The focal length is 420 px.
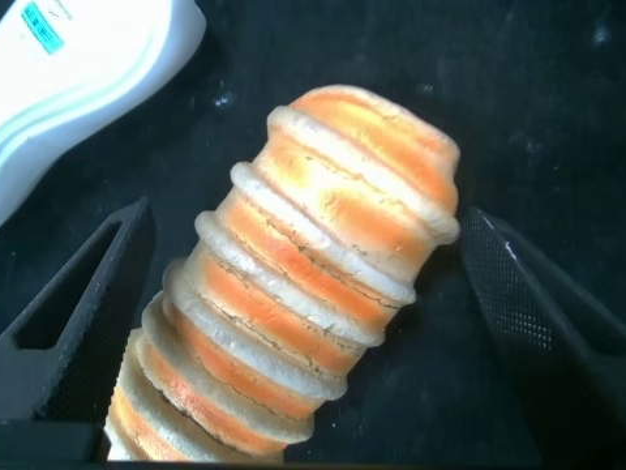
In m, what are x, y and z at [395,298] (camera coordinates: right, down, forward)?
(0.021, 0.016, 0.110)

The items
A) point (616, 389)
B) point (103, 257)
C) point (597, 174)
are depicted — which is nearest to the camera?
point (616, 389)

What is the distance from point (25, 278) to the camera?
14.9 centimetres

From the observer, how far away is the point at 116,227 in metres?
0.108

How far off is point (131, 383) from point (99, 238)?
41 millimetres

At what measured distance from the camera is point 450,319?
0.454 feet

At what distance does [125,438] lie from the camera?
11.1 cm

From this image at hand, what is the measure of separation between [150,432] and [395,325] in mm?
80

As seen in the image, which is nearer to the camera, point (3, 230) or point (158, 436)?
point (158, 436)

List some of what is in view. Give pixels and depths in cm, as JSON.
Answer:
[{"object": "ridged orange-and-white bread roll", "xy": [304, 273], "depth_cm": 10.7}]

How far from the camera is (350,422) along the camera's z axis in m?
0.142

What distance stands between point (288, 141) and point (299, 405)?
0.229 feet

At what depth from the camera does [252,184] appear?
4.38 inches

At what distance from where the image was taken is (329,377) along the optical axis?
11.3 centimetres

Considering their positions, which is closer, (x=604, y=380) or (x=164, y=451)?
(x=604, y=380)

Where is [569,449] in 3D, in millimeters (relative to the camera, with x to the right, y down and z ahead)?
(48, 40, 83)

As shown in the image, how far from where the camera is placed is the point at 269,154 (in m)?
0.114

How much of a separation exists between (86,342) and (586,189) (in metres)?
0.142
